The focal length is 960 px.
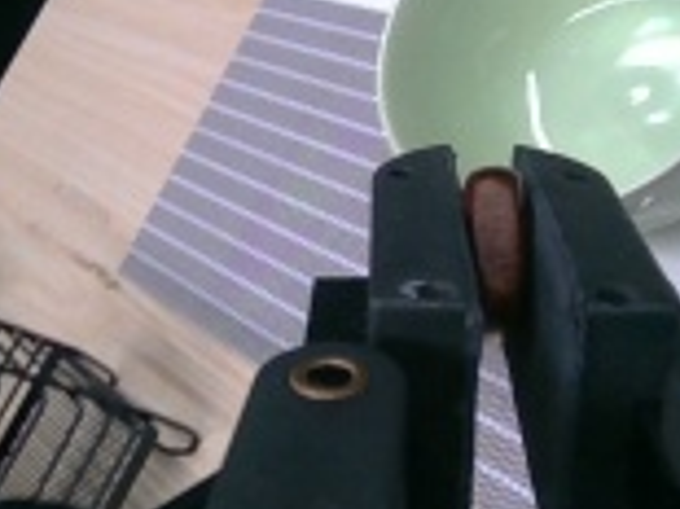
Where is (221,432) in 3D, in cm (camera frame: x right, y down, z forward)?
(-4.5, 6.7, 37.7)

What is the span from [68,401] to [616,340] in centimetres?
39.6

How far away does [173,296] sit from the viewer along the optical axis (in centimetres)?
42.1

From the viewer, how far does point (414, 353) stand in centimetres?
7.7

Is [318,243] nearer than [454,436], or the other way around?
[454,436]

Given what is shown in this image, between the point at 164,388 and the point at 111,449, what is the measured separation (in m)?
0.03

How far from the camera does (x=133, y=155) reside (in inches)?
18.75

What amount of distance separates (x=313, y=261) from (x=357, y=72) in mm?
83

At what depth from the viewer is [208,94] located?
454 millimetres

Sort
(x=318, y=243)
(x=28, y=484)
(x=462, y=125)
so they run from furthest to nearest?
(x=28, y=484) > (x=318, y=243) > (x=462, y=125)

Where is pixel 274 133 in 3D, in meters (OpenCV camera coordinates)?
(-0.028, -0.053, 0.416)

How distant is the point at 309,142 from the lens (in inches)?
15.75

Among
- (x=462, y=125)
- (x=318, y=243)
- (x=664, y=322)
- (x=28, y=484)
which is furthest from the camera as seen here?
(x=28, y=484)

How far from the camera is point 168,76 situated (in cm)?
48.0

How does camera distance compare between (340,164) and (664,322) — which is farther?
(340,164)

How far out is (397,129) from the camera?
27.7cm

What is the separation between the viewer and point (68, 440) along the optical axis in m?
0.42

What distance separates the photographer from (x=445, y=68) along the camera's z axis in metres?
0.30

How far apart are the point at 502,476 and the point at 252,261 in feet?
0.48

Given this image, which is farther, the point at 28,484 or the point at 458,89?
the point at 28,484

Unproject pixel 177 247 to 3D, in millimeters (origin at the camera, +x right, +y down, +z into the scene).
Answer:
(-71, -4, 429)

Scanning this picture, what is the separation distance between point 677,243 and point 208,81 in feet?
0.83

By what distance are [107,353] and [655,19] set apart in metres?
0.27
